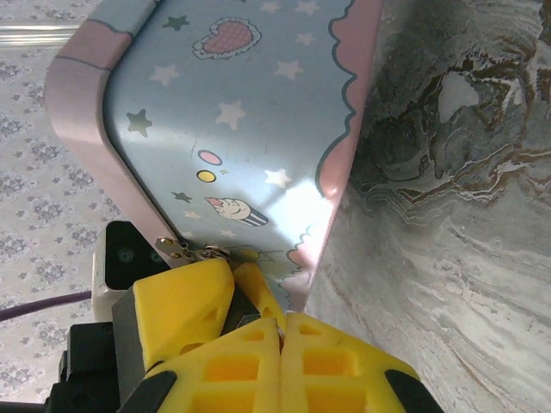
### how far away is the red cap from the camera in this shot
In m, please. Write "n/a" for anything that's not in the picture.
n/a

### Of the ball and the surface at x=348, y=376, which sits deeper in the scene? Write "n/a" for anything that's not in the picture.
n/a

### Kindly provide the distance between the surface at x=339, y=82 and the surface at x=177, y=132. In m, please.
0.038

